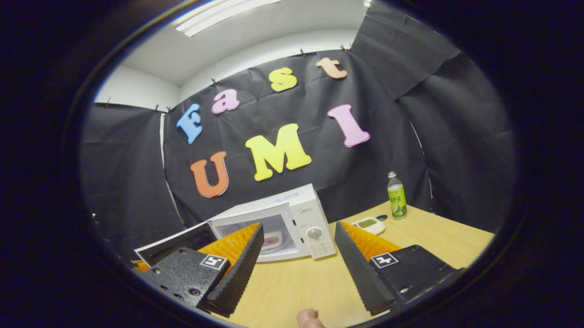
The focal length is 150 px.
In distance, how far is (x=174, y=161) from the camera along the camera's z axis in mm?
824

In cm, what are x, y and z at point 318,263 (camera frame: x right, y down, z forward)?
(7.9, 35.1, 36.9)

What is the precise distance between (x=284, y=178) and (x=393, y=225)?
612 millimetres

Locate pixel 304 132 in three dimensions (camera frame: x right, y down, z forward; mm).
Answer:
(58, -226, 818)

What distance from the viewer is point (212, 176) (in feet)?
2.79

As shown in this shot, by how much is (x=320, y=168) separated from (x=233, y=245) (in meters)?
0.71

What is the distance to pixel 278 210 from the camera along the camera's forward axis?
1.397ft

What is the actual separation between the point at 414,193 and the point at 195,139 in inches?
60.50

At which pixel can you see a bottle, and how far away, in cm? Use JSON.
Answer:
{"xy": [397, 195], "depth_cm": 42.1}

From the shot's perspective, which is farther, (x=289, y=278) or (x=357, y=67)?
(x=357, y=67)

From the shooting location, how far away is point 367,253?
0.08 metres

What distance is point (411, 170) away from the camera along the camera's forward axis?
26.86 inches

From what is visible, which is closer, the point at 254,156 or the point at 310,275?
the point at 310,275

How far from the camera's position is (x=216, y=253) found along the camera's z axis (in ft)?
0.25

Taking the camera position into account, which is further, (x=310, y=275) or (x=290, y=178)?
(x=290, y=178)

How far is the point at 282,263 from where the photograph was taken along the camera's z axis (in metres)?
0.42

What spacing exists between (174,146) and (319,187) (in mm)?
1092

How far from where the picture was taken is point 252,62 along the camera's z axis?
0.94 m
